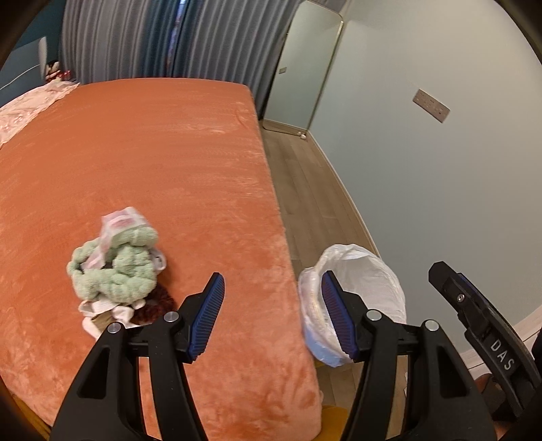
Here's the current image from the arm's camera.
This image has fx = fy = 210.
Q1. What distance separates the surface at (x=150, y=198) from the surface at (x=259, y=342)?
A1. Straight line: 0.368m.

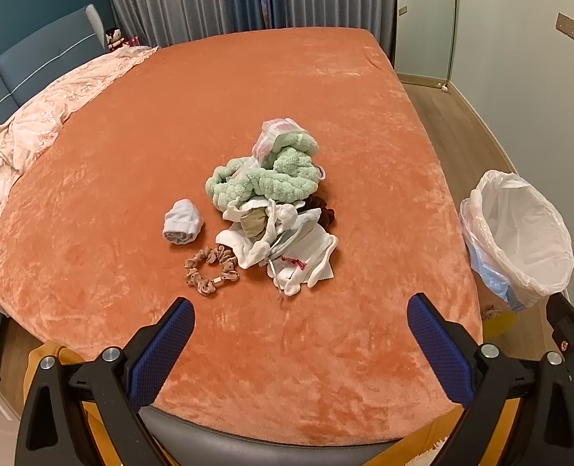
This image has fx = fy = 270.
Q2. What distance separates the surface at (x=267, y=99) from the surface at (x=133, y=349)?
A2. Straight line: 0.697m.

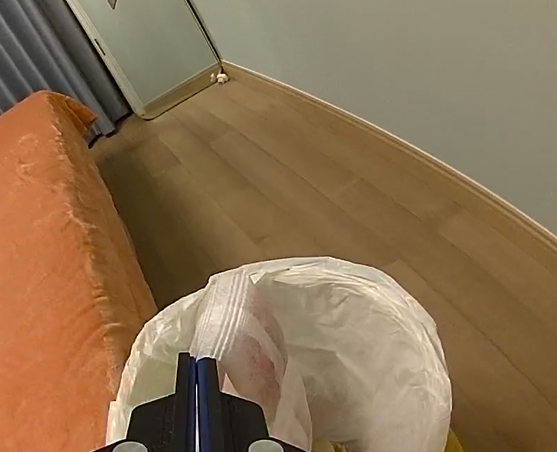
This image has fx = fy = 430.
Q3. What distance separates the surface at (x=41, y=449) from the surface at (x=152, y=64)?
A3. Straight line: 1.921m.

